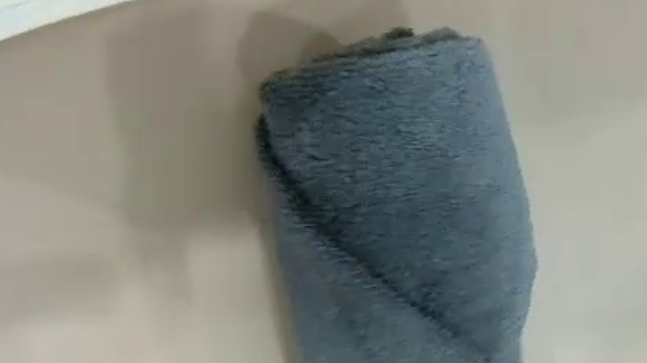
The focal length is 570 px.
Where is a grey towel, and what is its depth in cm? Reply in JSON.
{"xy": [388, 148], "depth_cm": 15.6}
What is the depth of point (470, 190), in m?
0.17
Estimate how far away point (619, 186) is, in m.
0.31
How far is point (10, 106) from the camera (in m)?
0.16
